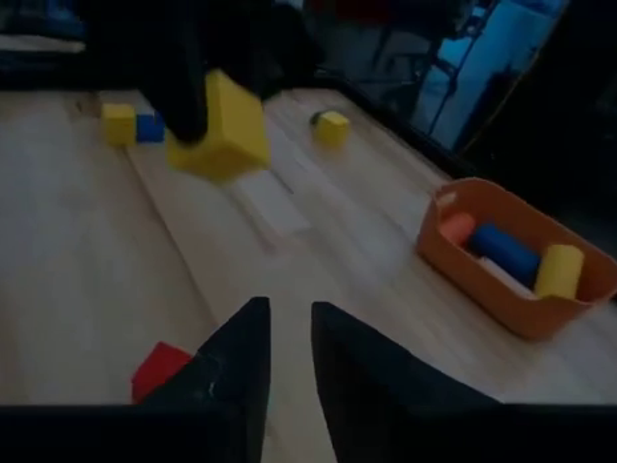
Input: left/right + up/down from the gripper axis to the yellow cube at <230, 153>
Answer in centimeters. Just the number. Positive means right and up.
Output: (-2.0, 3.1)
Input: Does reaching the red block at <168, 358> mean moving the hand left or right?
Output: left
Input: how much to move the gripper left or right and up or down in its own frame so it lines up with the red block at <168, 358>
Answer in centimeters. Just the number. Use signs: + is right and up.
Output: (-6.0, -9.2)
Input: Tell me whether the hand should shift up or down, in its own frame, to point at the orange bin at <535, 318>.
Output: down
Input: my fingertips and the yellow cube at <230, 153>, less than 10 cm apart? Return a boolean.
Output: true
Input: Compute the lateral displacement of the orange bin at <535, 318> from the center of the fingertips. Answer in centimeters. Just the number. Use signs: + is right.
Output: 21.4
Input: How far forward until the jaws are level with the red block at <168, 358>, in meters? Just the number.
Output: 0.111
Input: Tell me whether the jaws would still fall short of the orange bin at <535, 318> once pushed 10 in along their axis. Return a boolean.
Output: false
